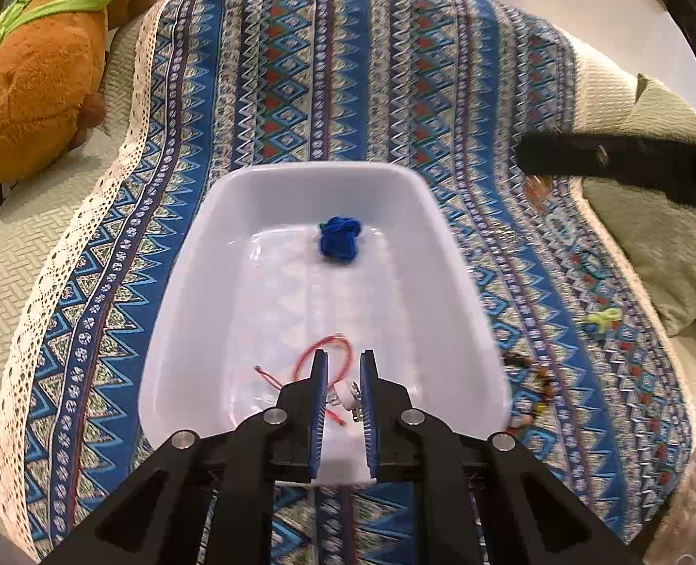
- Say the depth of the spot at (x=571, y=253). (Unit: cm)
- 34.3 centimetres
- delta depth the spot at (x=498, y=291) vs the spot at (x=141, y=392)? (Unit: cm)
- 15.3 centimetres
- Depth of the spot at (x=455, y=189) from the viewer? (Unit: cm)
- 40.1 centimetres
